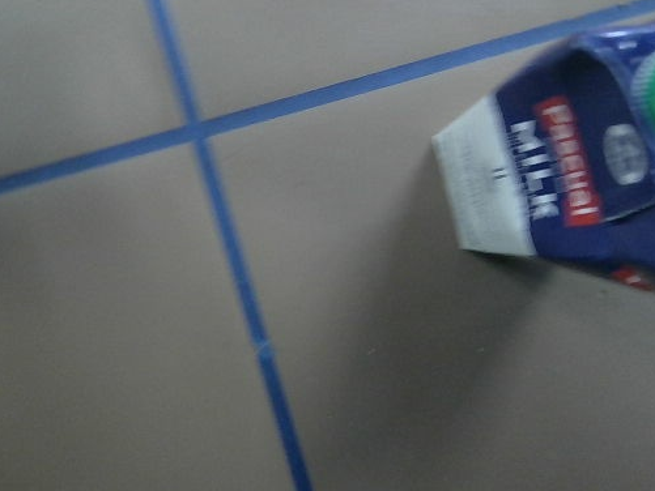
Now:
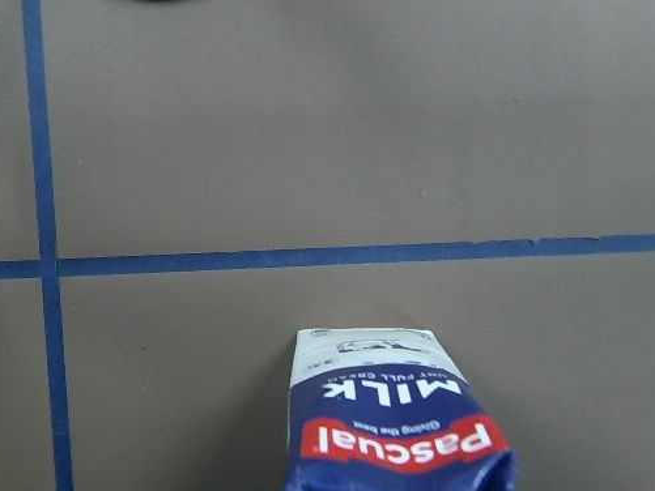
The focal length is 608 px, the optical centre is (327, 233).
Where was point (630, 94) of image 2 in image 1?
out of view
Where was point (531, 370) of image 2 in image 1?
out of view
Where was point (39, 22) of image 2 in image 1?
out of view
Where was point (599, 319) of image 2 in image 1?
out of view
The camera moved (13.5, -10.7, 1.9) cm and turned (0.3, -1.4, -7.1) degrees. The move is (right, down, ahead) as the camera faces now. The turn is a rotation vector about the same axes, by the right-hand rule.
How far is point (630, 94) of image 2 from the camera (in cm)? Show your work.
Same point in image 1: out of view, so can't triangulate
Estimated depth ≈ 33.1 cm
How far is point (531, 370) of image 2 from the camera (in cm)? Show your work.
Same point in image 1: out of view, so can't triangulate
Estimated depth ≈ 33.8 cm
